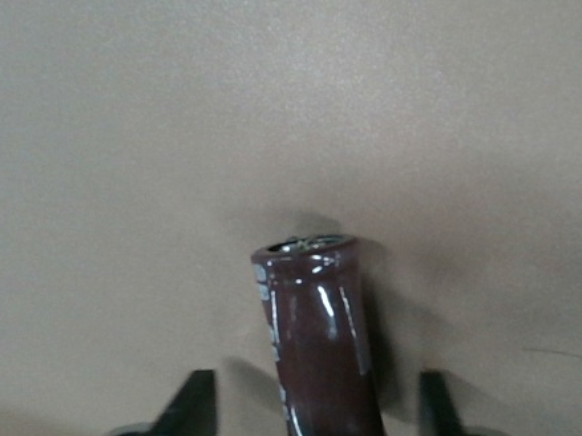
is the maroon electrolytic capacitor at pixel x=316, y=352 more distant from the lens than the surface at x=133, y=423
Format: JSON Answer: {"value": false}
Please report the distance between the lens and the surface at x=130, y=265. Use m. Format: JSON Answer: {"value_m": 0.173}
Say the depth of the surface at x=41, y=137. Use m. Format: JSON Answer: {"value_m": 0.176}
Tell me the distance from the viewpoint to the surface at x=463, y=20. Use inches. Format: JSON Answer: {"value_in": 5.3}
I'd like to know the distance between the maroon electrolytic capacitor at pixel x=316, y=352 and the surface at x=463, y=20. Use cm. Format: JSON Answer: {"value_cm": 9.7}
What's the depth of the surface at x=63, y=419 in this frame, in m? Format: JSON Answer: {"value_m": 0.189}
